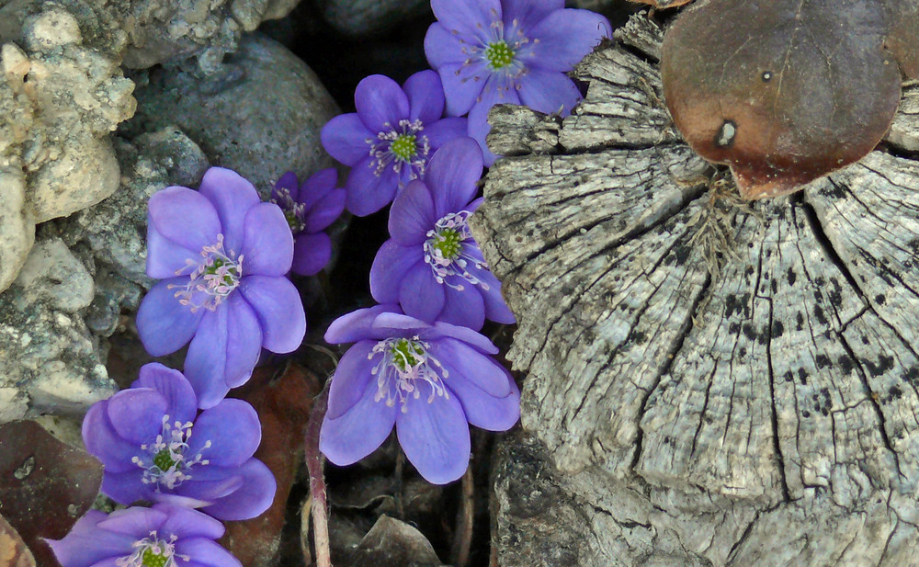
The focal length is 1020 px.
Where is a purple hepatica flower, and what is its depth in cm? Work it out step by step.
Position in the image: (220, 281)
Edge pixels: (212, 167), (221, 399)
Span in pixels = √((221 - 212)² + (399 - 167)²) = 232 px
Actual span ≈ 2.8 cm
Depth = focal length × actual span / span in pixels = 1020 × 2.8 / 232 = 12.3 cm
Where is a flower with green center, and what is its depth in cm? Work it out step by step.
Position in the image: (413, 391)
Edge pixels: (332, 379), (519, 406)
Span in pixels = √((519 - 332)² + (406 - 379)²) = 189 px
Actual span ≈ 2.3 cm
Depth = focal length × actual span / span in pixels = 1020 × 2.3 / 189 = 12.4 cm
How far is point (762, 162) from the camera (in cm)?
9.3
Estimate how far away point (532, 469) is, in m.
0.120
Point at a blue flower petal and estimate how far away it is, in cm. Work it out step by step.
Position in the image: (435, 436)
Edge pixels: (420, 390), (450, 481)
Span in pixels = √((450 - 420)² + (481 - 390)²) = 96 px
Actual span ≈ 1.2 cm
Depth = focal length × actual span / span in pixels = 1020 × 1.2 / 96 = 12.8 cm
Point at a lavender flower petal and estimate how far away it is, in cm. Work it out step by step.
Position in the image: (209, 358)
Edge pixels: (204, 407), (218, 305)
Span in pixels = √((218 - 204)² + (407 - 305)²) = 103 px
Actual span ≈ 1.3 cm
Depth = focal length × actual span / span in pixels = 1020 × 1.3 / 103 = 12.9 cm
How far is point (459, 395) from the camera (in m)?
0.127
